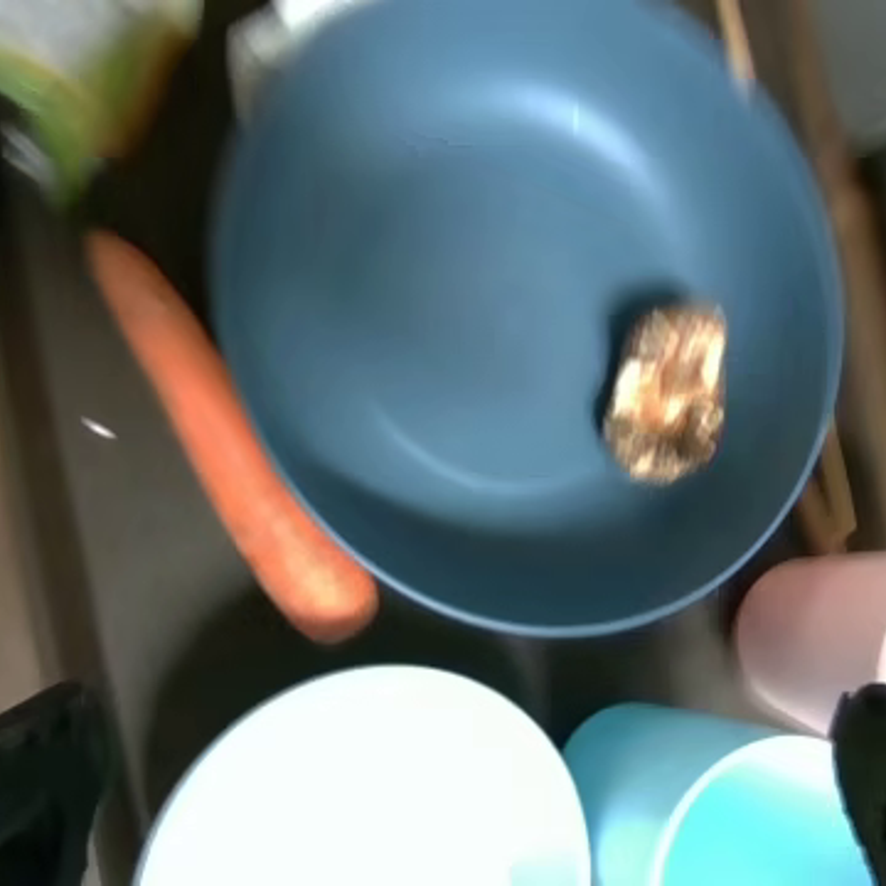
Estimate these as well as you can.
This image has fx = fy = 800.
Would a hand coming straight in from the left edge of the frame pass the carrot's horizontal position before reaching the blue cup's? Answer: yes
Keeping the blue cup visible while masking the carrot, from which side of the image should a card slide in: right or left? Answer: left
